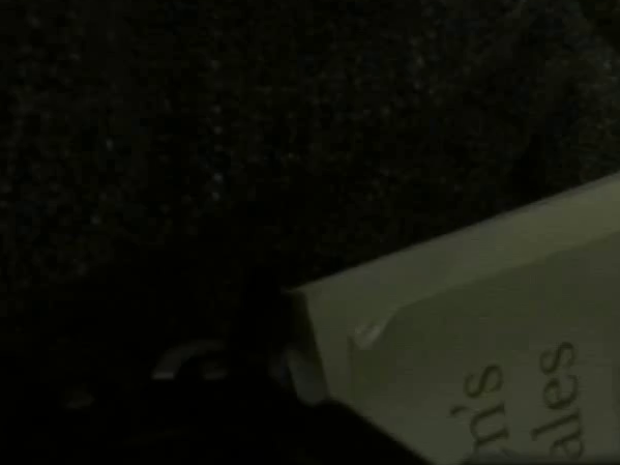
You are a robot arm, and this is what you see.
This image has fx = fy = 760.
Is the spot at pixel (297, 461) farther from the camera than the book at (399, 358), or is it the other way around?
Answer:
Of the spot at pixel (297, 461) and the book at (399, 358), the one with the larger depth is the book at (399, 358).
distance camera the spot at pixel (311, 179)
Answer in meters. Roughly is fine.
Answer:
From the lens, the spot at pixel (311, 179) is about 0.16 meters away.
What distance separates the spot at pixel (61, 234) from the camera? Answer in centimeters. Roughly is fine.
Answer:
From where the picture was taken, the spot at pixel (61, 234) is about 13 centimeters away.
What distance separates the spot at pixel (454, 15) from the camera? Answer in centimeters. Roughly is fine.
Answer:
The z-distance from the camera to the spot at pixel (454, 15) is 15 centimeters.
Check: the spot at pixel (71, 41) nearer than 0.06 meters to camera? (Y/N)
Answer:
N.
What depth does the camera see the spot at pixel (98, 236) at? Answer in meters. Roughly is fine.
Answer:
In camera coordinates, the spot at pixel (98, 236) has a depth of 0.14 meters.
